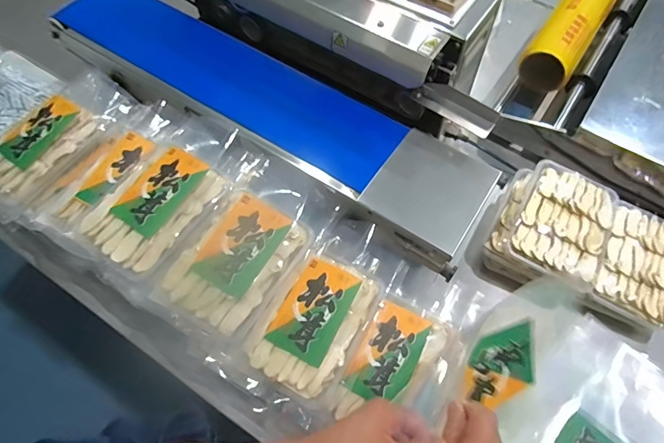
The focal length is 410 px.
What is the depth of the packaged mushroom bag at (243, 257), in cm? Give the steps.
Opposite edges: (293, 169), (195, 330)
True size ≈ 25.0 cm
Size in pixels = √((293 − 195)² + (330 − 169)²) = 188 px
Distance = focal length × true size / size in pixels = 410 × 25.0 / 188 = 54.5 cm
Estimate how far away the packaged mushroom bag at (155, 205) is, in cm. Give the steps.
Opposite edges: (105, 257), (230, 133)
True size ≈ 24.0 cm
Size in pixels = √((230 − 105)² + (257 − 133)²) = 176 px
Distance = focal length × true size / size in pixels = 410 × 24.0 / 176 = 55.9 cm
